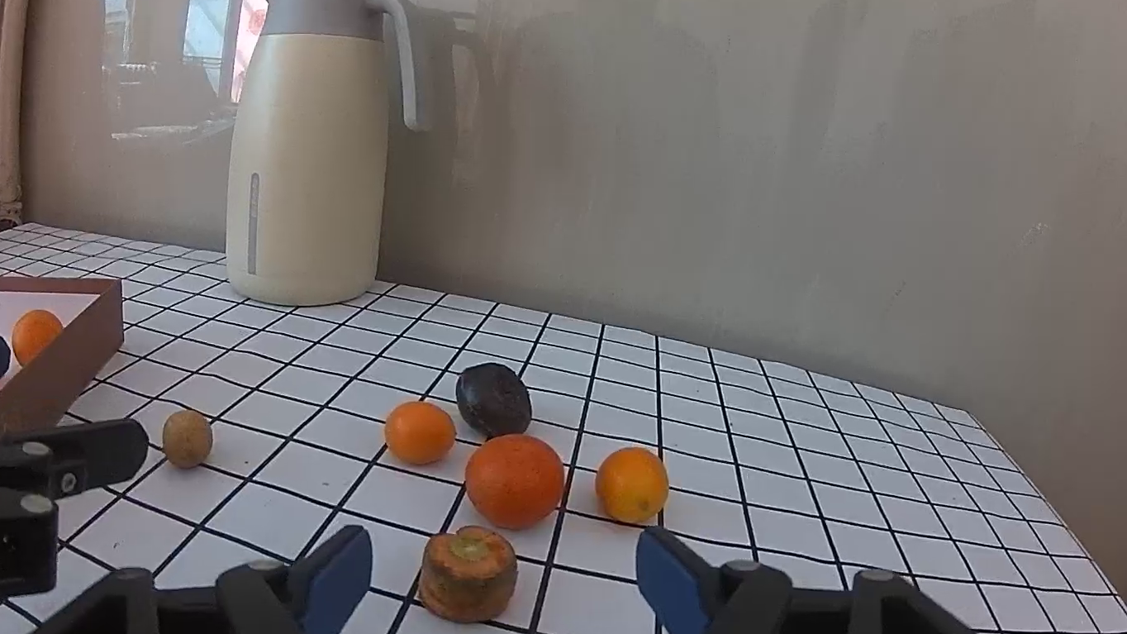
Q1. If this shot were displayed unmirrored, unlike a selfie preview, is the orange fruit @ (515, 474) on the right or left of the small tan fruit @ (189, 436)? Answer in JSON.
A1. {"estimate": "right"}

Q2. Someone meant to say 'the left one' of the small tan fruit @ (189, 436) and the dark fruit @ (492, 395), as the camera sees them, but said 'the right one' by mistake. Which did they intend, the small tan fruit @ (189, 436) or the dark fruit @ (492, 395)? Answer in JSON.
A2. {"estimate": "the small tan fruit"}

